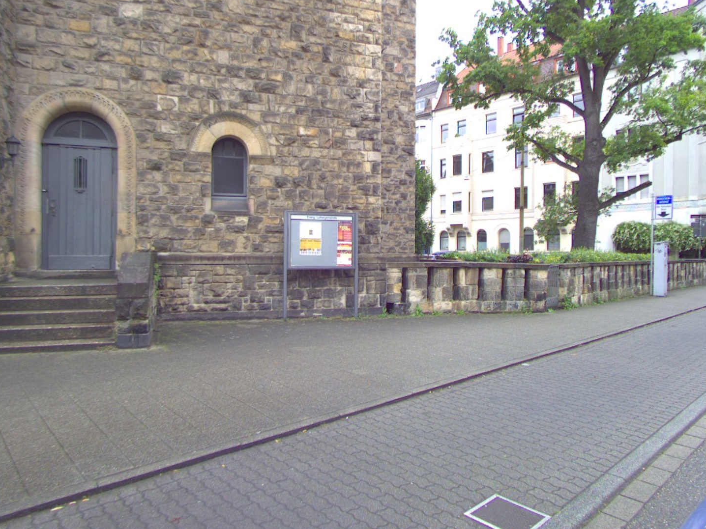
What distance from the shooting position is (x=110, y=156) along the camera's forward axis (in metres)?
8.61

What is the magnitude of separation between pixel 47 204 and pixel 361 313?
236 inches

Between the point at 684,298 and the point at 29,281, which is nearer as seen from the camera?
the point at 29,281

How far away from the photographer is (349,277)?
9762mm

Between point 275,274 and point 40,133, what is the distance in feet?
15.4

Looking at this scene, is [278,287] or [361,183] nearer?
[278,287]

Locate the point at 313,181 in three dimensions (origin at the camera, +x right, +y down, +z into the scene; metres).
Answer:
(-0.78, -1.57, 9.55)

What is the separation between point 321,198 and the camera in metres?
9.63

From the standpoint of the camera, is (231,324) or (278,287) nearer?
(231,324)

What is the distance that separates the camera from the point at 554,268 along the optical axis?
11.9 metres

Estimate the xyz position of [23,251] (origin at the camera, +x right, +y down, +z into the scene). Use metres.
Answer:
(-5.51, -0.21, 7.95)

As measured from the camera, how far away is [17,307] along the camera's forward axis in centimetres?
669

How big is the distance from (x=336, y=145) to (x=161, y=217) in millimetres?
3619

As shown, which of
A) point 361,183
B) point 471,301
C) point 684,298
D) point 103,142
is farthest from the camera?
point 684,298

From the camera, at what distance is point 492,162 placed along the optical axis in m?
51.4

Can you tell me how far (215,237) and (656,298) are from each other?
12996 millimetres

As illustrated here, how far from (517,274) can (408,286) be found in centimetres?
265

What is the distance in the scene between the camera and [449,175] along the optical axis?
49.5 m

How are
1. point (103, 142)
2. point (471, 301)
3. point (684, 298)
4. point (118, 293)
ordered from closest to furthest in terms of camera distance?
point (118, 293), point (103, 142), point (471, 301), point (684, 298)

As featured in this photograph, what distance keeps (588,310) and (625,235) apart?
30.4 metres

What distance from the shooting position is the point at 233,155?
10.7 metres

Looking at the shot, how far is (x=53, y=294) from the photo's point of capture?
706 centimetres

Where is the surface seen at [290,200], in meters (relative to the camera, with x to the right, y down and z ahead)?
(-1.22, -1.20, 9.44)
